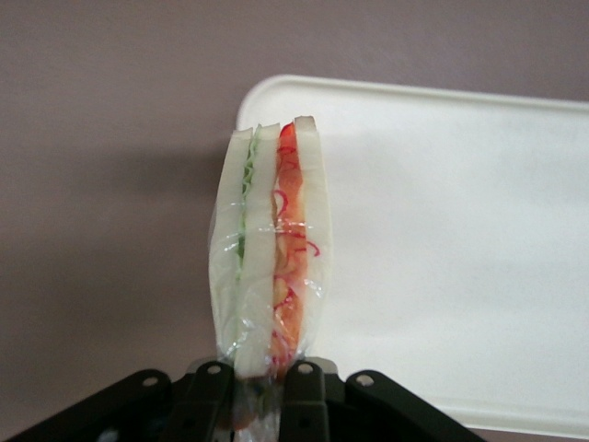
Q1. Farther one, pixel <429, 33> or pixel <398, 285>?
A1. pixel <398, 285>

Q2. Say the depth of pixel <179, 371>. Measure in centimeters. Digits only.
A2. 31.4

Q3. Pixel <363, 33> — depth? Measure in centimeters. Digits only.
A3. 23.4

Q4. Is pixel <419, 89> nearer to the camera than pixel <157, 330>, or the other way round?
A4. pixel <419, 89>

